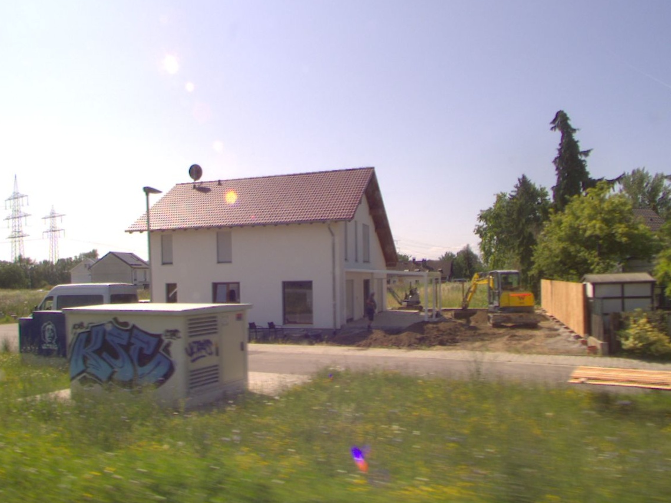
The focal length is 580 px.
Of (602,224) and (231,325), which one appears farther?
(602,224)

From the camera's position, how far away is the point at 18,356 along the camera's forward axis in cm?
1612

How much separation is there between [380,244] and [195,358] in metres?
27.7

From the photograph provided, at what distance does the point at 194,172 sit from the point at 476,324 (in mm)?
17923

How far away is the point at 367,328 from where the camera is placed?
26.8m

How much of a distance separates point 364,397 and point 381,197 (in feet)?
79.1

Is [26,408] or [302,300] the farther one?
[302,300]

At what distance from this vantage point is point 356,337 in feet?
83.7

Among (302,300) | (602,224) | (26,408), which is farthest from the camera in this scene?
(302,300)

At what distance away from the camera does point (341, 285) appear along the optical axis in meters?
27.9

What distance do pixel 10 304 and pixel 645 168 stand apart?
72.8 meters

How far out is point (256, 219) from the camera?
93.1ft

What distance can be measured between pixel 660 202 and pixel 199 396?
78.9 m

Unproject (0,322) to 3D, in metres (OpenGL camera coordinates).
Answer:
(-22.90, -4.62, -37.57)

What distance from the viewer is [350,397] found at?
1044 centimetres

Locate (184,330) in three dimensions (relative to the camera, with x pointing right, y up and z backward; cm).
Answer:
(-283, -142, -1055)

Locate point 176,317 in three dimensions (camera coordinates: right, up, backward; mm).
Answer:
(-2989, -1184, -10587)

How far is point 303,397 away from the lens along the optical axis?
35.3 feet

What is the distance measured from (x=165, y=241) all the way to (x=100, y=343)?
19.4m

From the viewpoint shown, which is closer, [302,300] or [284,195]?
[284,195]

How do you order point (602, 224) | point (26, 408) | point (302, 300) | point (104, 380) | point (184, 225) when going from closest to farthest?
point (26, 408) → point (104, 380) → point (602, 224) → point (184, 225) → point (302, 300)

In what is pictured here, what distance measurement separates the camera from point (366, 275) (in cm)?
3355

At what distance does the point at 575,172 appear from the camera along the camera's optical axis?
1679 inches
